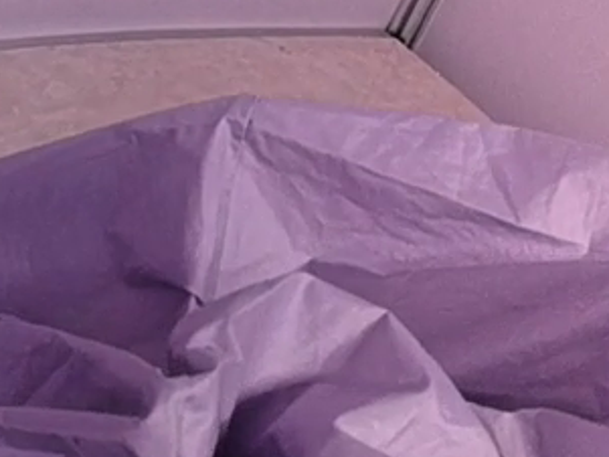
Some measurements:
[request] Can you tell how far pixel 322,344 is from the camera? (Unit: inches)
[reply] 5.2
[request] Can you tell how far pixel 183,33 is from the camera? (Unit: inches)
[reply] 23.9
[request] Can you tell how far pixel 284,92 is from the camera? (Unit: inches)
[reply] 22.8
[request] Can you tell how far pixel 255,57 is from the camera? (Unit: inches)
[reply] 23.8
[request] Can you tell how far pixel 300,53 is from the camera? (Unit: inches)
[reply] 25.5
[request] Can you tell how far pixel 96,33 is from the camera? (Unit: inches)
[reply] 21.7
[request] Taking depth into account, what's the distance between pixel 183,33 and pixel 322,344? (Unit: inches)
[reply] 20.6
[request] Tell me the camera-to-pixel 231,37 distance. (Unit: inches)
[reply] 24.2
